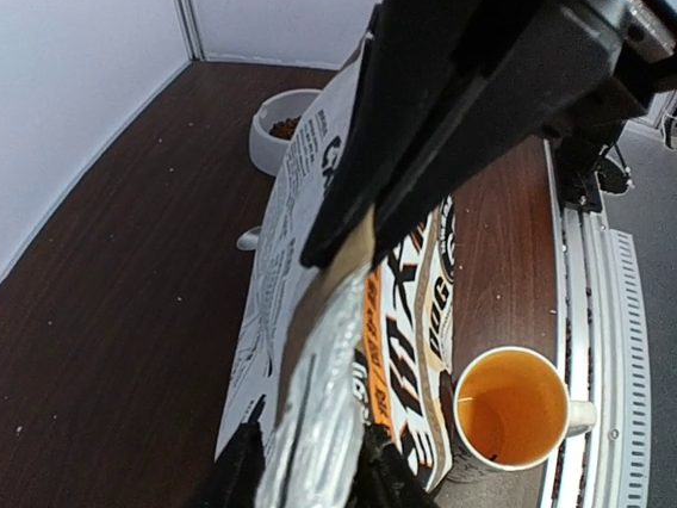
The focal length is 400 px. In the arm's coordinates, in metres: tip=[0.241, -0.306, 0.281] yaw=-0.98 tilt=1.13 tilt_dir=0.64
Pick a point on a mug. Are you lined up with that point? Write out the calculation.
Mug: pixel (516, 413)
Spot straight below the gripper: (310, 442)
Error right in the image ≈ 0.156 m
Error up in the image ≈ 0.052 m
Image right, in the arm's axes = (cos(yaw), sin(yaw)) = (cos(-0.98), sin(-0.98)) = (0.557, -0.830)
Image up, in the arm's axes = (-sin(yaw), cos(yaw)) = (0.830, 0.557)
Move = error right * image right + error up * image up = 0.156 * (0.557, -0.830) + 0.052 * (0.830, 0.557) = (0.130, -0.101) m
Goal = tip + move = (0.241, -0.306) + (0.130, -0.101) = (0.371, -0.407) m
Length of the move = sqrt(0.130^2 + (-0.101)^2) = 0.165 m
Lined up (within 0.02 m)? 0.165 >= 0.02, so no
